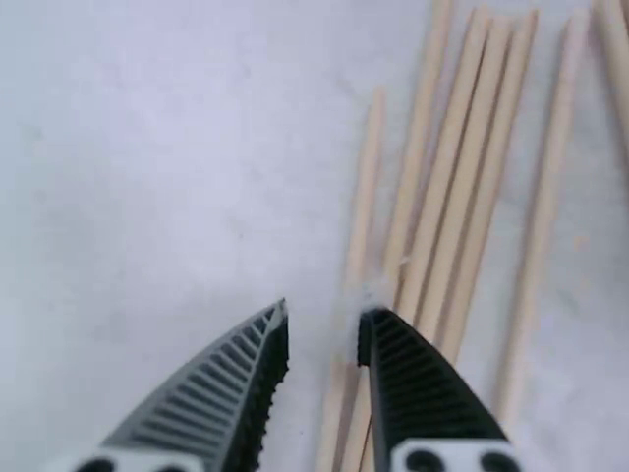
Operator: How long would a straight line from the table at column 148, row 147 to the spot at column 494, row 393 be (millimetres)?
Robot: Around 151 mm, point to point.
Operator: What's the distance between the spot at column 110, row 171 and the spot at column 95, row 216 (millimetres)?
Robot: Close to 18 mm.
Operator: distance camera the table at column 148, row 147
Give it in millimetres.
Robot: It's about 168 mm away.
